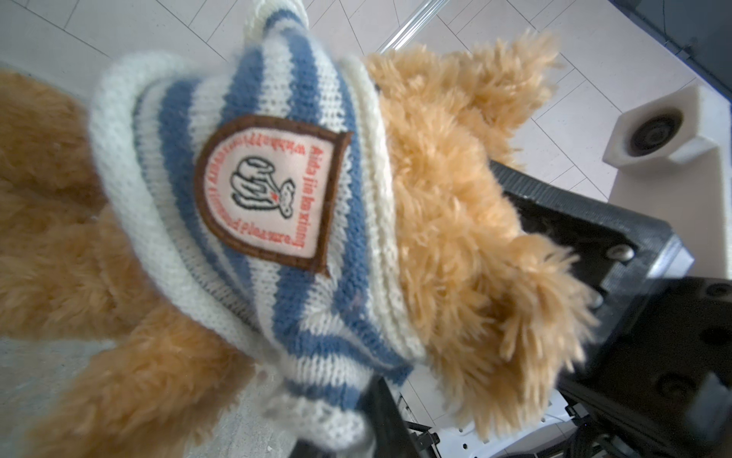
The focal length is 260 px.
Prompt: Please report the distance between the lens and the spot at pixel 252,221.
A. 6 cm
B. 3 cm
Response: A. 6 cm

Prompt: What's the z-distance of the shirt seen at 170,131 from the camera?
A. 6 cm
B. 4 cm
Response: A. 6 cm

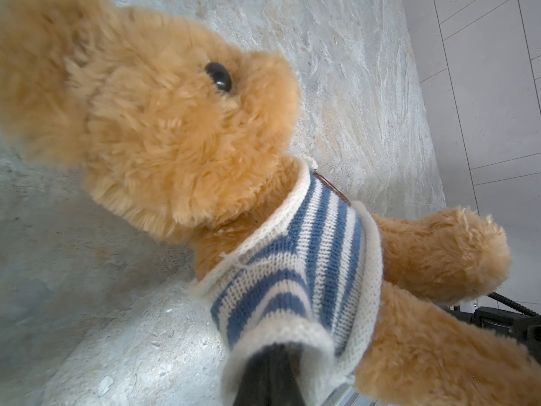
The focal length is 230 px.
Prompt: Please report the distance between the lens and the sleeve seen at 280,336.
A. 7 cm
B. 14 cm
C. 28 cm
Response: A. 7 cm

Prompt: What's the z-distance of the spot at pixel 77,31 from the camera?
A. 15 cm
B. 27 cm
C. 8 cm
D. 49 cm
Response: C. 8 cm

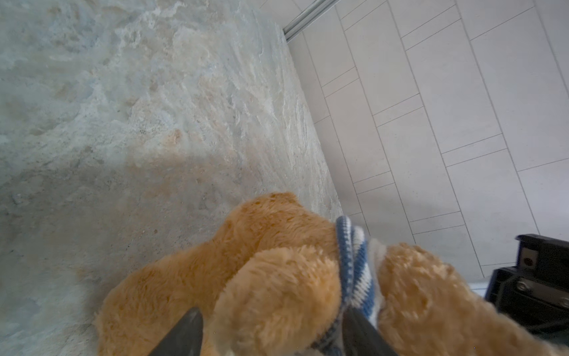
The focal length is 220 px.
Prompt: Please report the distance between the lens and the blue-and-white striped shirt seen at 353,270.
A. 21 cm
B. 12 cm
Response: B. 12 cm

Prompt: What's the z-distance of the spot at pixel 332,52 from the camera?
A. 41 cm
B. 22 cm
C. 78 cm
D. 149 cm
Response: C. 78 cm

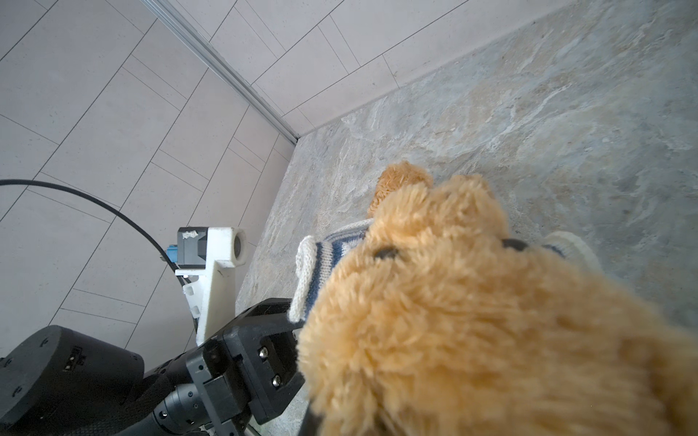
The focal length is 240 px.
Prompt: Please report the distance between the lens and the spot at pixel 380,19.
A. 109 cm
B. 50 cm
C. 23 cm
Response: B. 50 cm

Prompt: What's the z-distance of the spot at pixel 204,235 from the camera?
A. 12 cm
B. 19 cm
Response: B. 19 cm

